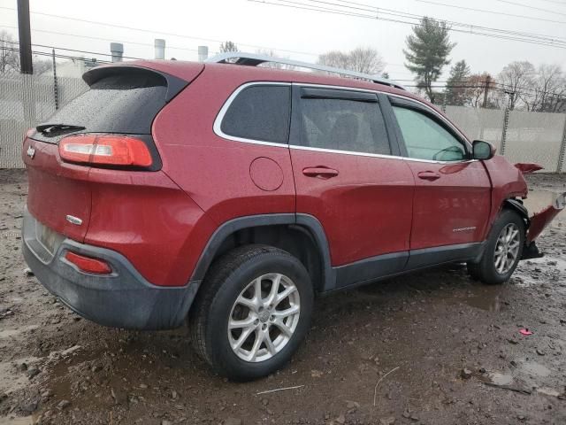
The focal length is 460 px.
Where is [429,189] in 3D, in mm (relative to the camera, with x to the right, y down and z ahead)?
(1142, -176, 3602)

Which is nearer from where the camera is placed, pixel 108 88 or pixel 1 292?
pixel 108 88

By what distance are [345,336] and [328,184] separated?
119 cm

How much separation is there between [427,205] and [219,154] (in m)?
1.90

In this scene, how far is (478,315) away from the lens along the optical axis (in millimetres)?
3869

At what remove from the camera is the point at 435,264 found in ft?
12.9

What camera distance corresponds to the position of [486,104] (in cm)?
4653

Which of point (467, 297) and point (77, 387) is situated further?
point (467, 297)

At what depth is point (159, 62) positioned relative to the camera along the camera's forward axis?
105 inches

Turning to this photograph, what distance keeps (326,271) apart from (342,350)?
1.94 ft

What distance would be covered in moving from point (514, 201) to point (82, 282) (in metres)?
4.01

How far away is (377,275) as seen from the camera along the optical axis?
3443 mm

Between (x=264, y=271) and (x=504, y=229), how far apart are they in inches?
116

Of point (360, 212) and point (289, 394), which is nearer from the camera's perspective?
point (289, 394)

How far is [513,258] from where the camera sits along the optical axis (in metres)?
4.71

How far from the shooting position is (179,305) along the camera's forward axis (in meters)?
2.41

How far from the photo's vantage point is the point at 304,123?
2943 millimetres

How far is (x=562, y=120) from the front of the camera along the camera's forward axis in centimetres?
1545

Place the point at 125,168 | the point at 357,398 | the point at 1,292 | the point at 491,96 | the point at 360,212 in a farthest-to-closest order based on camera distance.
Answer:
the point at 491,96 > the point at 1,292 > the point at 360,212 > the point at 357,398 > the point at 125,168

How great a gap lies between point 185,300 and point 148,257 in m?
0.32

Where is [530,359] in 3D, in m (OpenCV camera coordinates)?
(1.71, 1.01, 3.20)

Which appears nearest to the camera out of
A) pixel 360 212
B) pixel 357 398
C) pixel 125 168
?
pixel 125 168

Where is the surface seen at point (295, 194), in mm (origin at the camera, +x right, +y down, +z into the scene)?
(76, -107, 2732)
